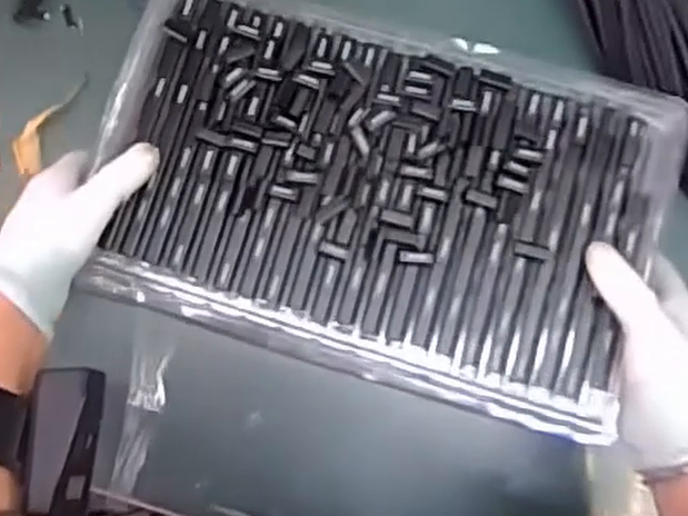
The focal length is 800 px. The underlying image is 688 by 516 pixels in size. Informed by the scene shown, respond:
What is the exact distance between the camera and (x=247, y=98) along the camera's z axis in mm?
482

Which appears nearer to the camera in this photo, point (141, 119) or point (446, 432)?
point (141, 119)

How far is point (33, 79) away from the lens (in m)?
0.71

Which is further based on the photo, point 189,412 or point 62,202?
point 189,412

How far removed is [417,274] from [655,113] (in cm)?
17.6

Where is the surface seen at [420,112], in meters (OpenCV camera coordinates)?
(0.046, -0.089, 0.492)

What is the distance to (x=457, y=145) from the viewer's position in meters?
0.49

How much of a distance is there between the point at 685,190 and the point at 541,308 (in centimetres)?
16.4

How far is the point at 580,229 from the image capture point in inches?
19.55

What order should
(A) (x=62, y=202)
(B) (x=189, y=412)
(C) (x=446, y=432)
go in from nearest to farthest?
(A) (x=62, y=202)
(B) (x=189, y=412)
(C) (x=446, y=432)

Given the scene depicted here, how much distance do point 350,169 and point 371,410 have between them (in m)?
0.18

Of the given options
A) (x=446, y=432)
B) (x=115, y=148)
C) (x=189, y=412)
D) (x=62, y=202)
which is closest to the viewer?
(x=62, y=202)

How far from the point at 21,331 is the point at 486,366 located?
262 millimetres

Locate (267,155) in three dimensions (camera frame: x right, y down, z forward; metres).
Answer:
(-0.047, -0.062, 0.480)

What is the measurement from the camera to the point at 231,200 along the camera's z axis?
1.569 ft

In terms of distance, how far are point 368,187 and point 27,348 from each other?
214 mm

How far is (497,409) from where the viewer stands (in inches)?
19.20

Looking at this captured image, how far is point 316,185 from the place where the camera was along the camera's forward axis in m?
0.48

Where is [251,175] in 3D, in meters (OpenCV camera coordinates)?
(-0.056, -0.050, 0.479)

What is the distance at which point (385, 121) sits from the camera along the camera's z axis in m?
0.49

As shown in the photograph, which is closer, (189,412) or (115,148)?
(115,148)

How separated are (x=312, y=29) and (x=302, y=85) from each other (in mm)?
40

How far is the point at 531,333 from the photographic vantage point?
49.4cm
